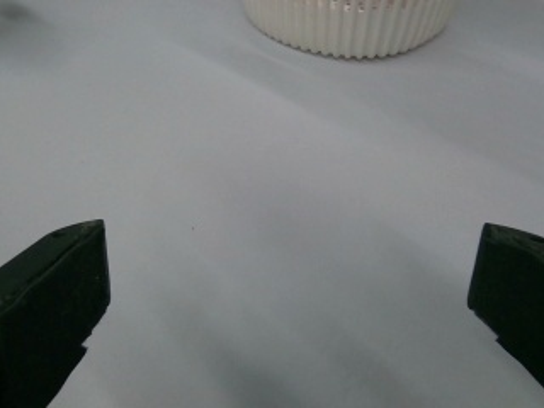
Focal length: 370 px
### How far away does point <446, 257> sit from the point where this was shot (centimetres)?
Roughly 14.9 cm.

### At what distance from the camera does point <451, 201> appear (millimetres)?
166 mm, roughly.

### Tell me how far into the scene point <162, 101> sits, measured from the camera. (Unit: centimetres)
22.0 cm.

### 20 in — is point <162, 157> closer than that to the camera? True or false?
True.

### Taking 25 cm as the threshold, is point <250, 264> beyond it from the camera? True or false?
False.

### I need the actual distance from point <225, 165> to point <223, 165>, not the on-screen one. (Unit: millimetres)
approx 1 mm

